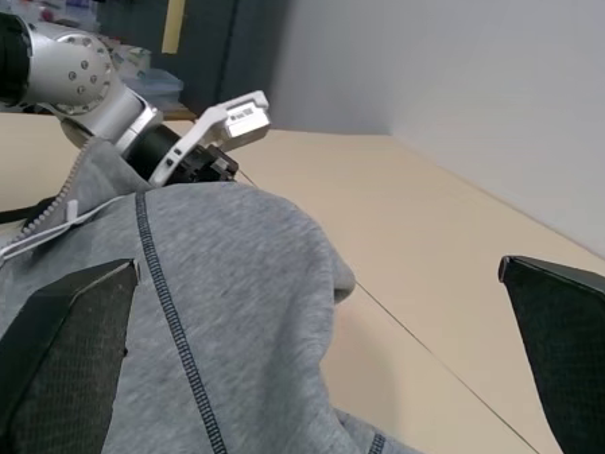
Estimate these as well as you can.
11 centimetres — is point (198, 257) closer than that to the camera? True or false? false
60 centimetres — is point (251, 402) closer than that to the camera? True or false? true
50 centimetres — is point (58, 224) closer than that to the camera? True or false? true
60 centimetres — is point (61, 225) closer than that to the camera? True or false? true
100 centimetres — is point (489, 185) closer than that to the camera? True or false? true
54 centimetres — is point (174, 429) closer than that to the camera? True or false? true
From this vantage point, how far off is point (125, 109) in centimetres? 35.4
